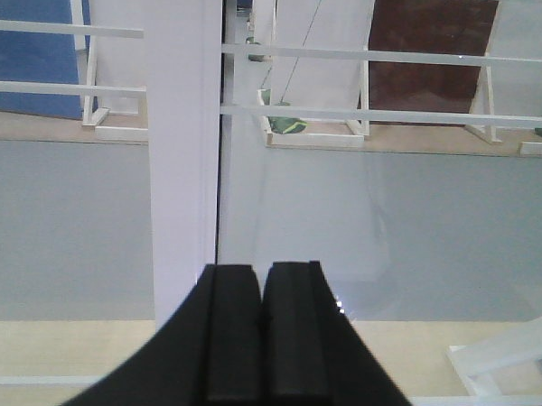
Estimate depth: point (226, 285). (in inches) 4.1 inches
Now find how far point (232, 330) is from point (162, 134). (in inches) 16.7 inches
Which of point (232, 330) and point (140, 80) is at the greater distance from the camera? Point (140, 80)
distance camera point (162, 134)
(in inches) 19.1 inches
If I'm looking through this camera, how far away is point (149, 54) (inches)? 17.5 inches
